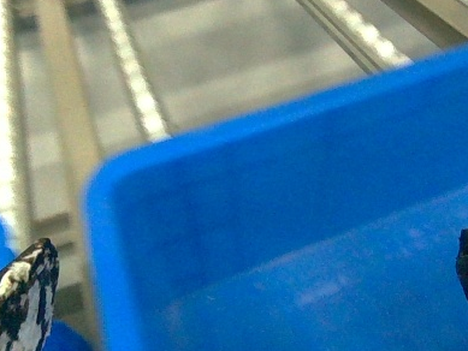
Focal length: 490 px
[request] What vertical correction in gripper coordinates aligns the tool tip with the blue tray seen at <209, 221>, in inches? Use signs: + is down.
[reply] 5.1
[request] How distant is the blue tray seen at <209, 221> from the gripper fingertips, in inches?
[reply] 8.4
